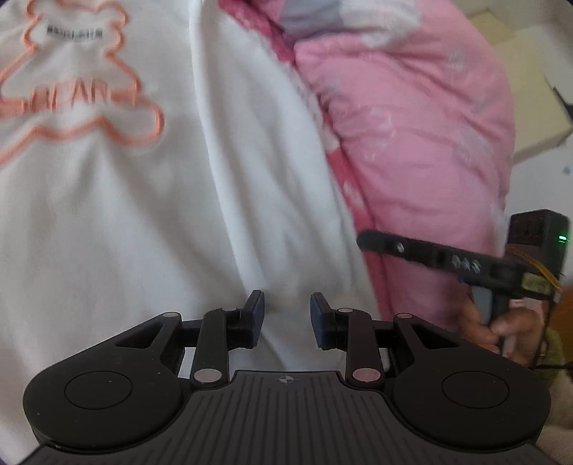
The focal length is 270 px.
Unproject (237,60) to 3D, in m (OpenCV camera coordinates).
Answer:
(-0.057, -0.201, 0.257)

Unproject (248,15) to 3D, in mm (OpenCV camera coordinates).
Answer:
(-70, -392, 353)

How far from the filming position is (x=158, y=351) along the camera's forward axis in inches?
2.62

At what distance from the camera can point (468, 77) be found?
31.7 cm

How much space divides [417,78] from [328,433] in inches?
18.31

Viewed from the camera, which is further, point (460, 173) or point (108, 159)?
point (460, 173)

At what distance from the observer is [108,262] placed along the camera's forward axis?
10.7 cm

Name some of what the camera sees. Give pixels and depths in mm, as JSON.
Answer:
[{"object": "shirt", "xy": [150, 200], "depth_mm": 134}, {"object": "quilt", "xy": [412, 136], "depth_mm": 304}]

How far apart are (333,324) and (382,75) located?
1.241 feet

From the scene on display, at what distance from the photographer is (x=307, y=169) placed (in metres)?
0.276

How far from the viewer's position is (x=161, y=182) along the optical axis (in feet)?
0.474

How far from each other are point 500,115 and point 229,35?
49.7 cm

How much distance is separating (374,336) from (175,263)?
0.343 ft

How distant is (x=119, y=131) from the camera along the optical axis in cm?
12.7

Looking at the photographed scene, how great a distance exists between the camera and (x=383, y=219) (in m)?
0.355

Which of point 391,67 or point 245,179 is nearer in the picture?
point 245,179

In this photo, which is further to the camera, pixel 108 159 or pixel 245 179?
pixel 245 179

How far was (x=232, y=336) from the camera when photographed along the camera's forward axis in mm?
98
